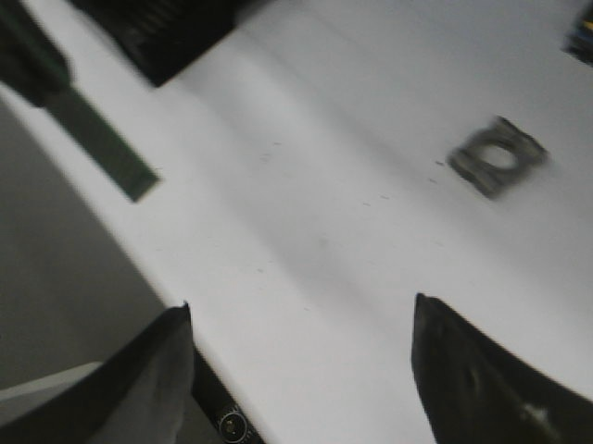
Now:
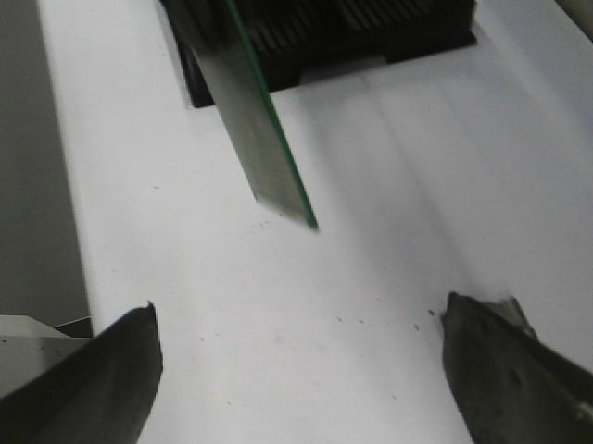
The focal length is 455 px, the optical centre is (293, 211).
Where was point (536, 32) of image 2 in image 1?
out of view
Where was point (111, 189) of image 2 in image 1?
hidden
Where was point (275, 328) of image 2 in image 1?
[319, 235]
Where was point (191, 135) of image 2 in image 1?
[171, 110]
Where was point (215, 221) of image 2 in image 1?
[226, 172]
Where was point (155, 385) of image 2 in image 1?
on the gripper
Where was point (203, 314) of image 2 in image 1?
[253, 250]
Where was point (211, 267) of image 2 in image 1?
[241, 210]
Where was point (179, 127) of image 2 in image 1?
[157, 107]
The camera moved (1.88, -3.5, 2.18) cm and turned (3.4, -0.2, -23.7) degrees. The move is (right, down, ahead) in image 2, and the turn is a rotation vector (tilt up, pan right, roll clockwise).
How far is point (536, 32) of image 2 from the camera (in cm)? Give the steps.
In image 1: out of view, so can't triangulate
Estimated depth ≈ 44.4 cm
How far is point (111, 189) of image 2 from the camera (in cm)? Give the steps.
In image 1: hidden, so can't triangulate
Estimated depth ≈ 33.9 cm
